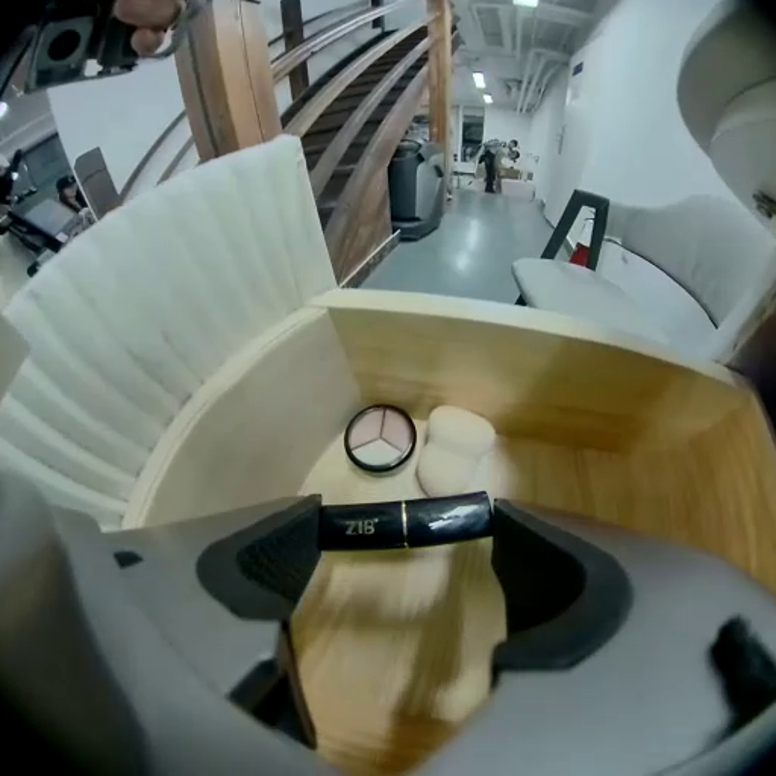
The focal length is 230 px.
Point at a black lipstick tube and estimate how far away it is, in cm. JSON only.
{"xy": [440, 522], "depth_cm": 8.7}
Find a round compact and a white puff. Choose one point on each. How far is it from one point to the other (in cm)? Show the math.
Round compact: at (378, 438), depth ≈ 15.4 cm
White puff: at (455, 444), depth ≈ 12.7 cm
Offset in the image plane ≈ 4.8 cm
Depth offset = 15.4 − 12.7 = 2.7 cm
Straight-line distance = √(offset in the image plane² + depth offset²) = √(4.8² + 2.7²) = 5.5 cm
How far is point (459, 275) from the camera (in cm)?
130.7
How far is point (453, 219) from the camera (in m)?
1.942
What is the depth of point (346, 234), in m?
0.980
